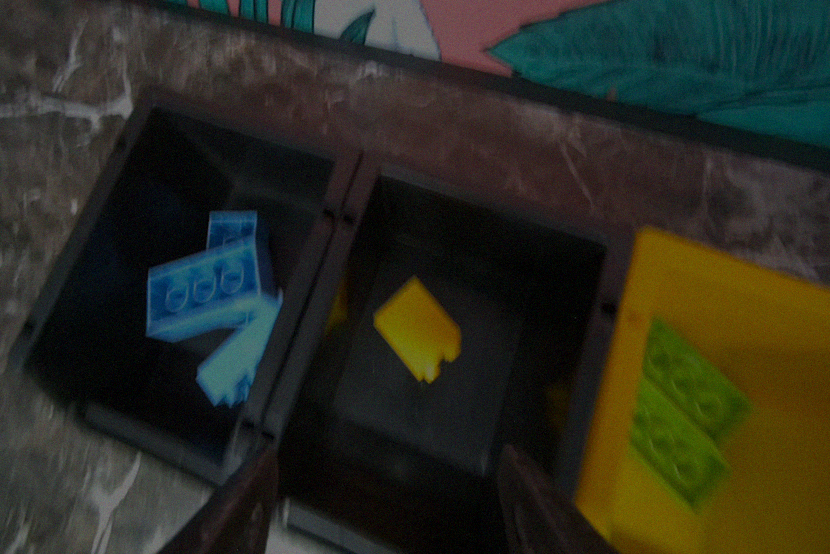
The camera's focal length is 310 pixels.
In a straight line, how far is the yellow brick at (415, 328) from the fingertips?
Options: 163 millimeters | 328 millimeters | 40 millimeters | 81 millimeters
81 millimeters
